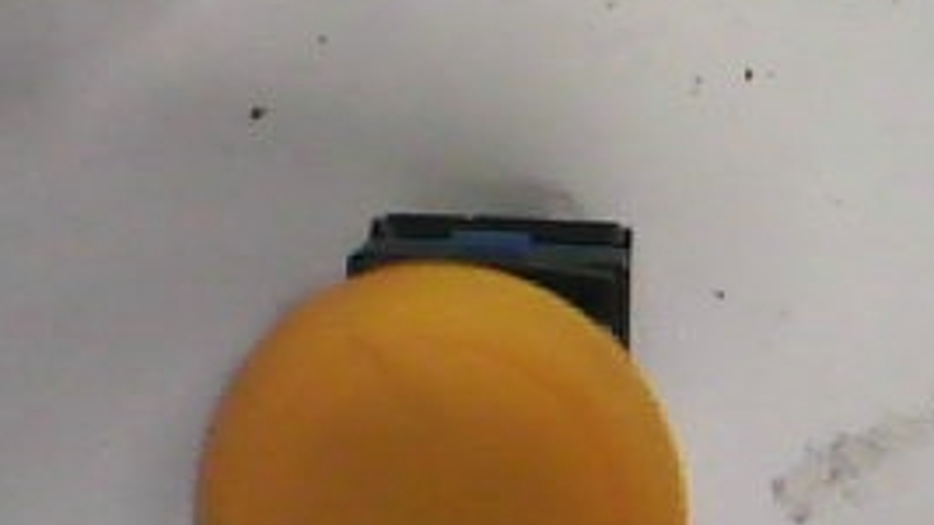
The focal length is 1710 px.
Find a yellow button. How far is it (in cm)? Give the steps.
Pixel: (442, 498)
Edges: (201, 518), (683, 518)
Apparent size = 683 - 201 = 482 px
Physical size ≈ 4.2 cm
Distance from the camera = focal length · physical size / apparent size = 1710 · 4.2 / 482 = 14.9 cm
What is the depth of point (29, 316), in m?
0.22
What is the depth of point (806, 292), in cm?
21.8
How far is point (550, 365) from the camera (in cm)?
14.6
